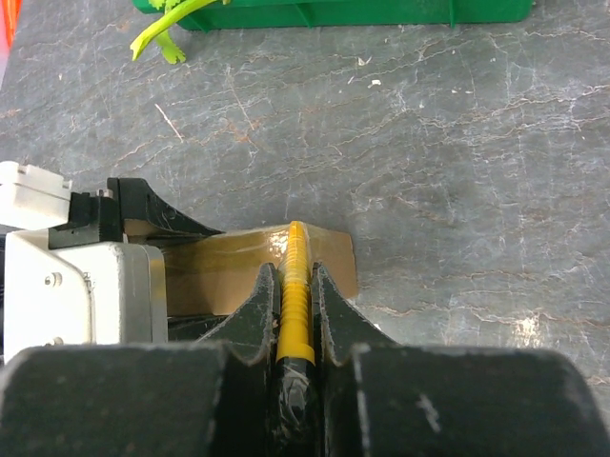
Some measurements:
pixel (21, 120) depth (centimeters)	54
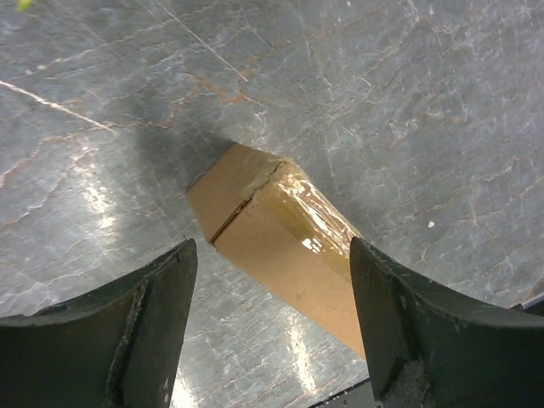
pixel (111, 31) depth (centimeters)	19
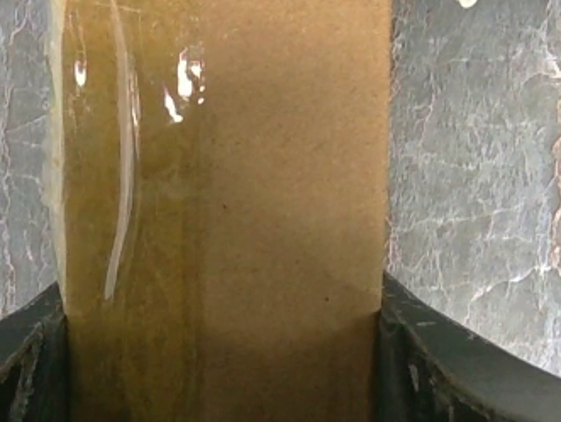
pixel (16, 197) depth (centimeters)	21
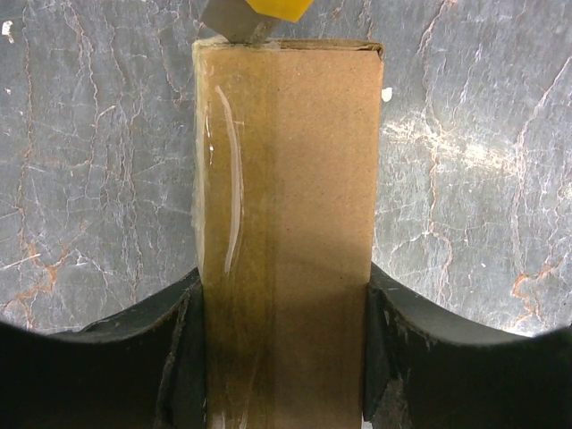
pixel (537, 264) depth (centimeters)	20
